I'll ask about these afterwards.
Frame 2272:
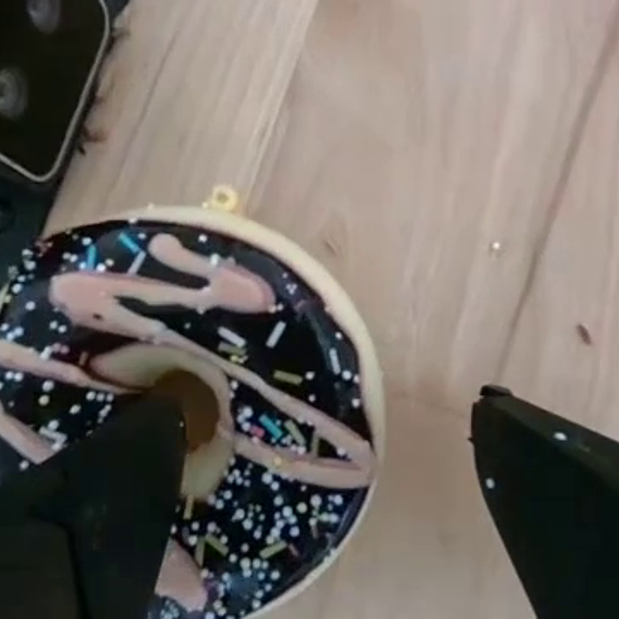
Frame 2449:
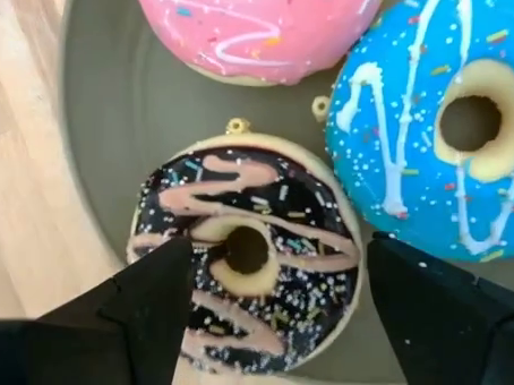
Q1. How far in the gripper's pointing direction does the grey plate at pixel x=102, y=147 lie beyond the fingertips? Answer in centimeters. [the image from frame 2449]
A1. 4.7 centimetres

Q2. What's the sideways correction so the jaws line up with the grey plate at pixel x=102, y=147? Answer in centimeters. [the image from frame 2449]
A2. left by 6.8 centimetres

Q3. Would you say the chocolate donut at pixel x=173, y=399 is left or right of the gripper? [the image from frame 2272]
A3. left

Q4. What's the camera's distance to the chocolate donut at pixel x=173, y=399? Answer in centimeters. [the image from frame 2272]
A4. 9.8 centimetres

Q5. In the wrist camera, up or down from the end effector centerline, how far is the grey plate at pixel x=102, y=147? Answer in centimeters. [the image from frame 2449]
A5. up by 1.7 centimetres

